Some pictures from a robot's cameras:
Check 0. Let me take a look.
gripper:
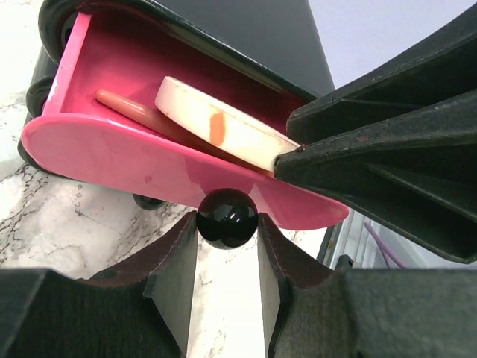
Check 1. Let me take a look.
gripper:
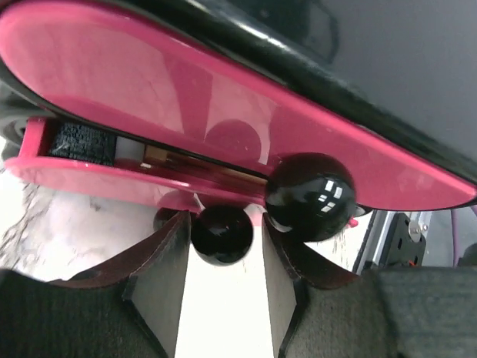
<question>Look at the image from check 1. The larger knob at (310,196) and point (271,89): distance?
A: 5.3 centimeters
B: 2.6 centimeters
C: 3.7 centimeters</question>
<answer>C: 3.7 centimeters</answer>
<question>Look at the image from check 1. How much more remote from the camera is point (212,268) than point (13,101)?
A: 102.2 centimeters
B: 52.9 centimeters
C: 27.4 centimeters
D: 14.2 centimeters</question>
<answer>D: 14.2 centimeters</answer>
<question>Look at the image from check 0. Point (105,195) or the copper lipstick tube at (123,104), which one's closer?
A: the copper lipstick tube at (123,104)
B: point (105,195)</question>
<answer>A: the copper lipstick tube at (123,104)</answer>
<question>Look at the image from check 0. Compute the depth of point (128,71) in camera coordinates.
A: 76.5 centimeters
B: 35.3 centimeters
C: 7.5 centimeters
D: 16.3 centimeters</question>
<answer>D: 16.3 centimeters</answer>
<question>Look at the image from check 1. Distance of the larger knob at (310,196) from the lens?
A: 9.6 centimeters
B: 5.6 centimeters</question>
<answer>A: 9.6 centimeters</answer>
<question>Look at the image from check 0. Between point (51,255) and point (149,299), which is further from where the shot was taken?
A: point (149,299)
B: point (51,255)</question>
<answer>B: point (51,255)</answer>
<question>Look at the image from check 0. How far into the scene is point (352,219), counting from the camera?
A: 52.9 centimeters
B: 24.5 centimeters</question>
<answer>A: 52.9 centimeters</answer>
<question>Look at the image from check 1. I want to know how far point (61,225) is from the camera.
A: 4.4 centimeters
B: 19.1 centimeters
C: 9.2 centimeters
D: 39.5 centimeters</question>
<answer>B: 19.1 centimeters</answer>
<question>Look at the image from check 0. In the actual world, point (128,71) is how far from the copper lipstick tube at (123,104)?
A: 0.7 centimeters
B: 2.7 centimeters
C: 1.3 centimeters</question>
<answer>B: 2.7 centimeters</answer>
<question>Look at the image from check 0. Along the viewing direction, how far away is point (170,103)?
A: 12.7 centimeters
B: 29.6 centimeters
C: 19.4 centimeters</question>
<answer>A: 12.7 centimeters</answer>
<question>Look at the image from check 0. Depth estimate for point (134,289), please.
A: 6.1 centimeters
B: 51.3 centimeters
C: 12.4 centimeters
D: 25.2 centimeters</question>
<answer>A: 6.1 centimeters</answer>
